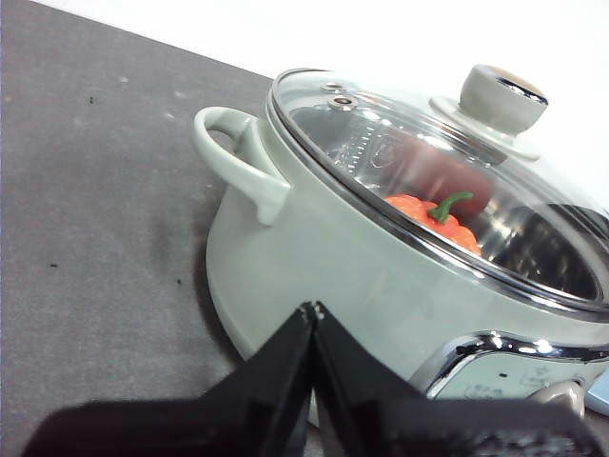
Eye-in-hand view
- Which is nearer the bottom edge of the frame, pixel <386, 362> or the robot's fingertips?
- Pixel <386, 362>.
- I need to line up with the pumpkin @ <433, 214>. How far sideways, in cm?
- Right: 8.0cm.
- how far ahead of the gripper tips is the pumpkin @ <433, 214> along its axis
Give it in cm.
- About 15.4cm.
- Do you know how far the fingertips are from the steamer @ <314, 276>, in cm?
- About 6.2cm.
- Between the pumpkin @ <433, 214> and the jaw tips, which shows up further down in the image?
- The jaw tips.
